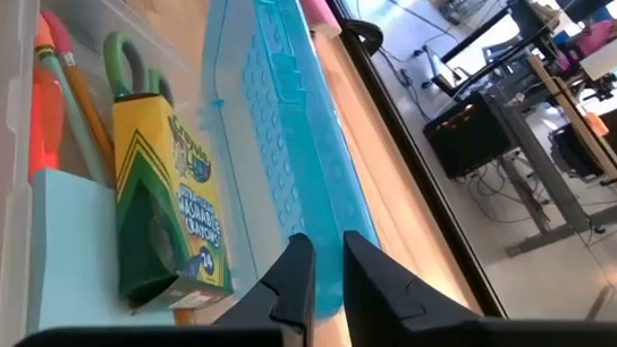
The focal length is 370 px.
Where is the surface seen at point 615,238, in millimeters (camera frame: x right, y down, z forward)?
(2902, 622, 3600)

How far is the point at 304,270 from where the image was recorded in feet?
0.260

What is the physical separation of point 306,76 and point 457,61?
4072 millimetres

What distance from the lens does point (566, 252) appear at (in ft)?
11.856

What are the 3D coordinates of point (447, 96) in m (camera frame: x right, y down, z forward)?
(1.294, -0.713, 3.551)

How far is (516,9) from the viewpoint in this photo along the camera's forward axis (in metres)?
3.071

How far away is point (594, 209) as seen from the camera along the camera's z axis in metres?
2.843

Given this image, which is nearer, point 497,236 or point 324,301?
point 324,301

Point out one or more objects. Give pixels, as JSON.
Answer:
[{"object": "blue lid", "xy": [276, 151]}, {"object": "green-yellow crayon box", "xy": [169, 208]}]

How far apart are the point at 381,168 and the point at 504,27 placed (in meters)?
3.715

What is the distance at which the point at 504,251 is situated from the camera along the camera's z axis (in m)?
2.858

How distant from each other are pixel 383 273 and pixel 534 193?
3.905 m

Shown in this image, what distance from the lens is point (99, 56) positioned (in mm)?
266

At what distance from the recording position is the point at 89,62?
257mm

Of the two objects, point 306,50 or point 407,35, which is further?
point 407,35

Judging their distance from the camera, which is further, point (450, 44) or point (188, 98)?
point (450, 44)

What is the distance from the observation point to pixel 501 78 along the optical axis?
3.150 m
